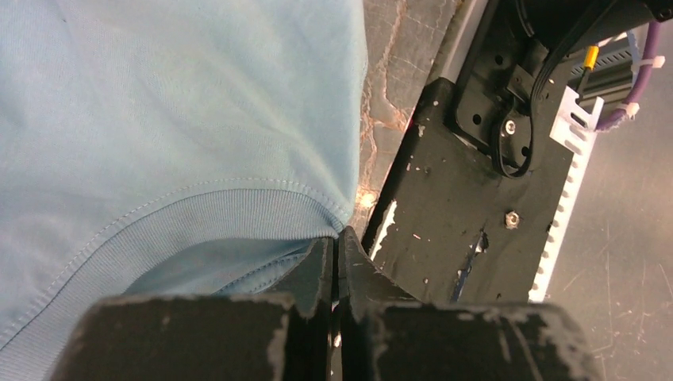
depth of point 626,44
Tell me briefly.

It's roughly 0.251 m from the lens.

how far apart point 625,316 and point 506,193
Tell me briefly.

I'd say 0.145 m.

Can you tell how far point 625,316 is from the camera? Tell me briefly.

0.249 m.

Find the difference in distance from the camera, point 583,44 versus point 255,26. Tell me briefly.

Something like 0.037 m.

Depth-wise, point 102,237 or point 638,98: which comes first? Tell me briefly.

Point 102,237, I think.

